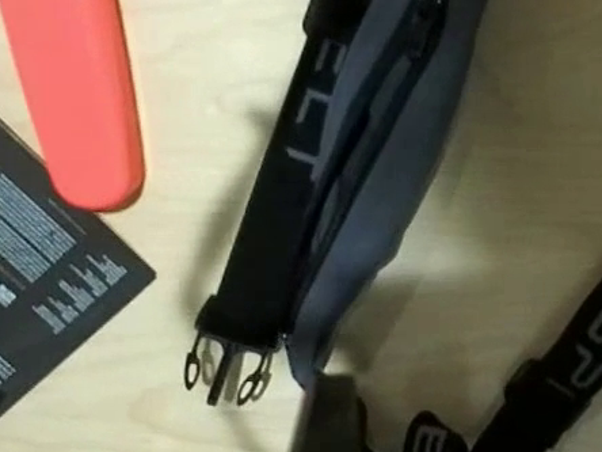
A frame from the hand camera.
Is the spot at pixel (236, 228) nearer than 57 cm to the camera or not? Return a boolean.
True
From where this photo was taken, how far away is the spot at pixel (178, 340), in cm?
Estimated at 43.6 cm.
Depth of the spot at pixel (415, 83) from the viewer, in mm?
Depth: 354 mm.
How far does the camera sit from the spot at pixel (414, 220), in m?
Roughly 0.396 m.
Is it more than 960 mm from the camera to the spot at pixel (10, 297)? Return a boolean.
False
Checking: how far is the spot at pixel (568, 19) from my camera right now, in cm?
Depth: 36.0 cm.
